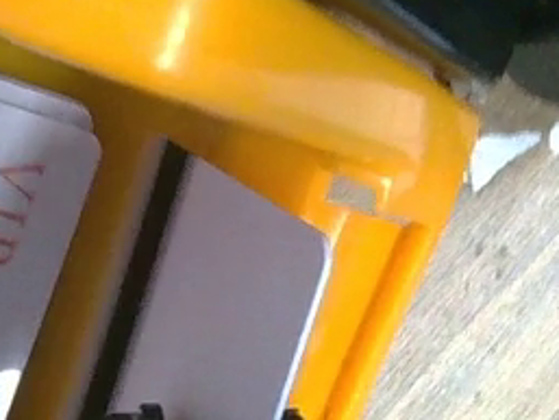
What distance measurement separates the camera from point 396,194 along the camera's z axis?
0.294ft

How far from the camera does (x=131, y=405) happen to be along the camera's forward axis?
0.105 meters

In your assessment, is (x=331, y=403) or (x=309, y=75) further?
(x=331, y=403)

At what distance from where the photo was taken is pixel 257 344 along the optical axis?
8.2 cm

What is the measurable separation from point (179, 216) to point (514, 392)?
0.244ft

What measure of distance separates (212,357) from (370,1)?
41 mm

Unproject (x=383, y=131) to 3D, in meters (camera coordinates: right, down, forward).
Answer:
(0.010, -0.007, 0.081)

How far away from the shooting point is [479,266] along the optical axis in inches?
5.66

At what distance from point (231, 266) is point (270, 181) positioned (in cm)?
1.1

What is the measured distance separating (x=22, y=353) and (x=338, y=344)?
0.157 feet

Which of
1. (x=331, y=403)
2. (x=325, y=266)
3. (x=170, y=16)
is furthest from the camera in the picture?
(x=331, y=403)

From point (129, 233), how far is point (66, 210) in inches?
0.45

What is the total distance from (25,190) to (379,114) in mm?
58

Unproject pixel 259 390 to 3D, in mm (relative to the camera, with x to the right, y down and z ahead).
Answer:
(-2, 17, 80)

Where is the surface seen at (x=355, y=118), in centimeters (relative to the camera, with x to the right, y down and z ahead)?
(0.7, -0.8, 7.6)

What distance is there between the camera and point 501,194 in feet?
0.465

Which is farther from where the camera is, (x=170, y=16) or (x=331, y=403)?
(x=331, y=403)

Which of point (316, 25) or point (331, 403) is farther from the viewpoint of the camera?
point (331, 403)

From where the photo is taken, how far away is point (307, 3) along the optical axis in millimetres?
66

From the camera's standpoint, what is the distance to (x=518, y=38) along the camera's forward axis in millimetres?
106

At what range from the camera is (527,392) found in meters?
0.150

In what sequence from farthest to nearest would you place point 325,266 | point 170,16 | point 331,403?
point 331,403
point 325,266
point 170,16

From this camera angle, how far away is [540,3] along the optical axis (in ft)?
0.340
